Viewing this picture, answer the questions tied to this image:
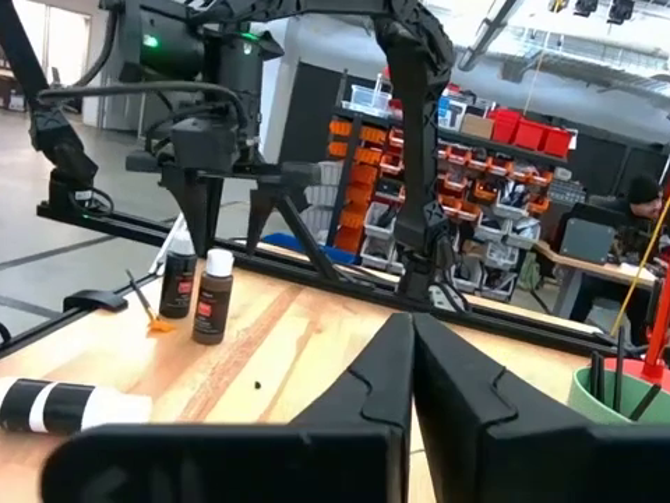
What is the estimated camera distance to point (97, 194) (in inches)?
32.22

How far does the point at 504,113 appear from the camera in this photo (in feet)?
6.605

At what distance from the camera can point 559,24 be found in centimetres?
355.6

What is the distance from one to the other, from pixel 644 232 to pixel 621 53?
2.216 m

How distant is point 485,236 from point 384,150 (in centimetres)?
68.6

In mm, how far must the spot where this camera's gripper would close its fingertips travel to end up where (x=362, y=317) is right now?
542

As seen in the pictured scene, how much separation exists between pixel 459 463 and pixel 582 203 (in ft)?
7.245

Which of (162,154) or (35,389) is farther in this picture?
(162,154)

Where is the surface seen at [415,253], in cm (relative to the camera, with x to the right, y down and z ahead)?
(12.6, 0.3, 70.1)

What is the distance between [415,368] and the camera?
3.28 inches

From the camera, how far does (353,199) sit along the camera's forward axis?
2554mm

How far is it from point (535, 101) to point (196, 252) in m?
4.046

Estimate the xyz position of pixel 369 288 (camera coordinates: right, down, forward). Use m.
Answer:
(0.055, 0.058, 0.711)

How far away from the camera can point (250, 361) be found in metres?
0.475

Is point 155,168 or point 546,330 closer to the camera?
point 155,168

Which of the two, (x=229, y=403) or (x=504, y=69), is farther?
(x=504, y=69)

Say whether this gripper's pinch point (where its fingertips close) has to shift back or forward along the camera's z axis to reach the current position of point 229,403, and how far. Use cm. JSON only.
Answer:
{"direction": "forward", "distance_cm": 29.4}

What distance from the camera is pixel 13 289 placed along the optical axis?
2.143 meters

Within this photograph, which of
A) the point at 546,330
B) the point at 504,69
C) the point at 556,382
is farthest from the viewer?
the point at 504,69

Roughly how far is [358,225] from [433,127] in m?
1.925

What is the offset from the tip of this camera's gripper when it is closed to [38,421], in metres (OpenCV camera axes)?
(-0.216, 0.095, 0.206)

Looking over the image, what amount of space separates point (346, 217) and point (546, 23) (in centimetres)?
255.6

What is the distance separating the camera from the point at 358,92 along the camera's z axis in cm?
255.5

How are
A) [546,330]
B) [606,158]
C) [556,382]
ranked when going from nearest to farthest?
1. [556,382]
2. [546,330]
3. [606,158]

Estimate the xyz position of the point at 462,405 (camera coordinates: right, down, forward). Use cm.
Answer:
(1.9, 2.3, 6.5)

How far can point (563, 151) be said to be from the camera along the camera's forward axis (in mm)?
1986

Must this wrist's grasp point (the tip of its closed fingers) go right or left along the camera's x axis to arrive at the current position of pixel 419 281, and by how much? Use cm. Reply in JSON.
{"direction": "right", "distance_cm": 11.7}
